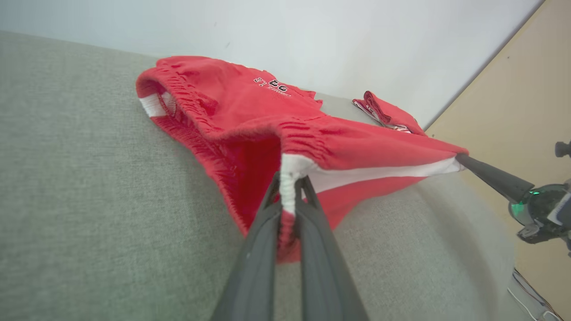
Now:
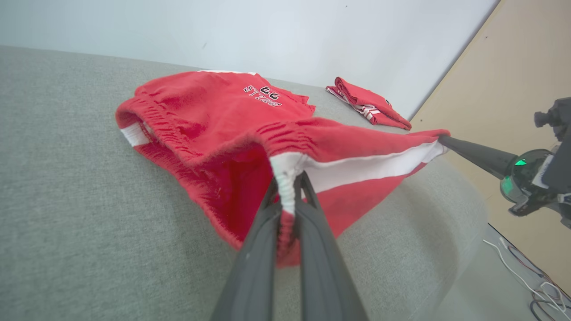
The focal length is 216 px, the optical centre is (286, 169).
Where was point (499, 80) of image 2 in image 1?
[519, 103]
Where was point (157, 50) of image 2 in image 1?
[176, 46]
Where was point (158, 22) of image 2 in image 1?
[180, 16]
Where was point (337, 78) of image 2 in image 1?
[367, 92]
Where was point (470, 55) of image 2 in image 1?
[491, 76]
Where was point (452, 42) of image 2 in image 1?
[475, 61]
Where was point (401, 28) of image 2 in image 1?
[429, 42]
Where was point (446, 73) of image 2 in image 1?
[464, 91]
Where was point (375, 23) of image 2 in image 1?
[404, 35]
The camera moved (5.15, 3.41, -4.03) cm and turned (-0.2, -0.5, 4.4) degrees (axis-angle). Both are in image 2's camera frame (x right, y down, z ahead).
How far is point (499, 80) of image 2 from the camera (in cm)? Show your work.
In image 1: (519, 103)
Lens distortion: too large to triangulate
Depth ≈ 98.1 cm
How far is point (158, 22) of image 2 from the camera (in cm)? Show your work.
In image 1: (180, 16)
Lens distortion: too large to triangulate
Depth ≈ 45.4 cm
